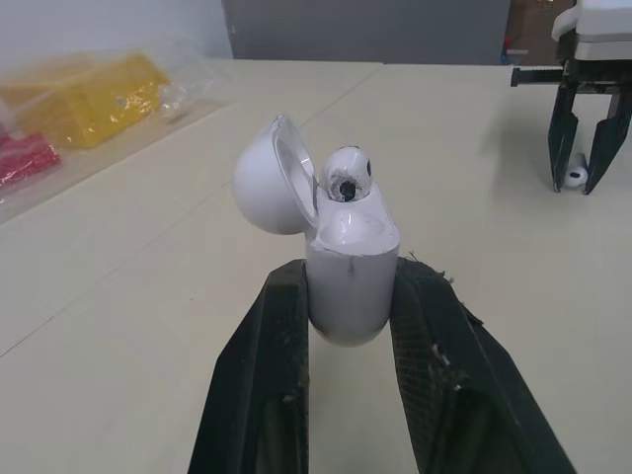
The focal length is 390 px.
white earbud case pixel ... [352, 267]
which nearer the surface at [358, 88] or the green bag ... Can't see any green bag
